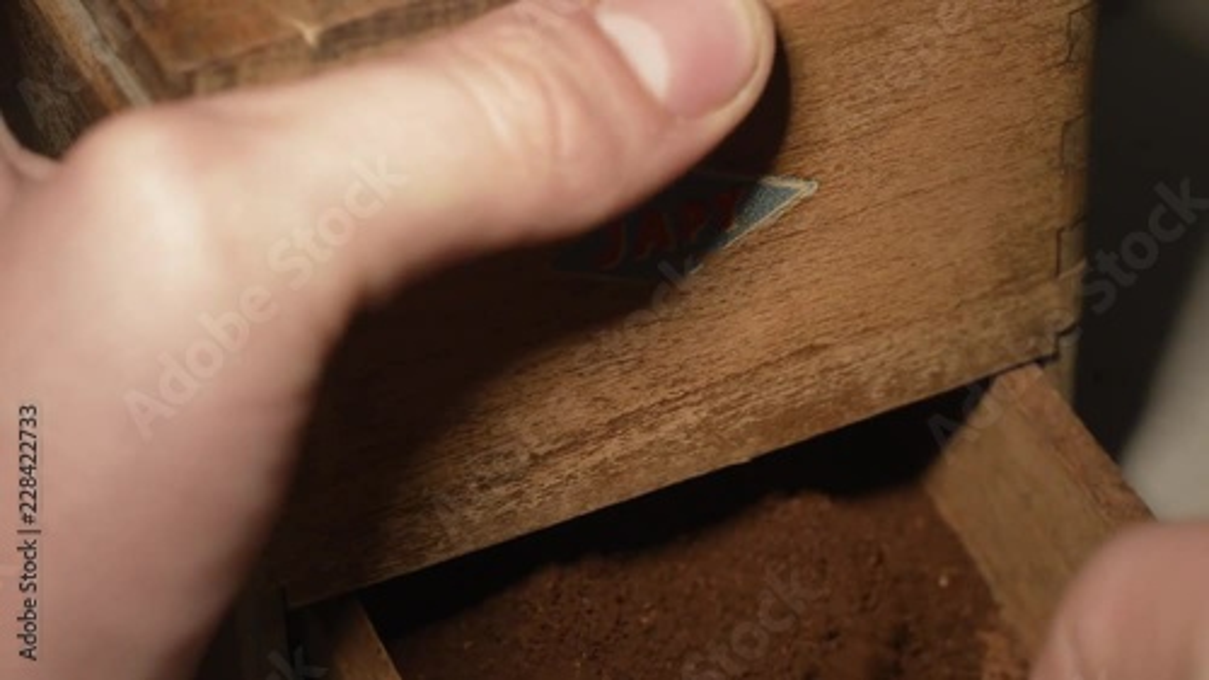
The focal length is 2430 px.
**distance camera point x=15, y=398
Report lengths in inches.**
7.9 inches

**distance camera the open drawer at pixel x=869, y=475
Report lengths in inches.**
11.3 inches

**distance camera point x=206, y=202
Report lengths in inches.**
7.7 inches

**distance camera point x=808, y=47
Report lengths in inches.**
8.6 inches

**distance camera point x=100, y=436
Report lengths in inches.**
7.9 inches

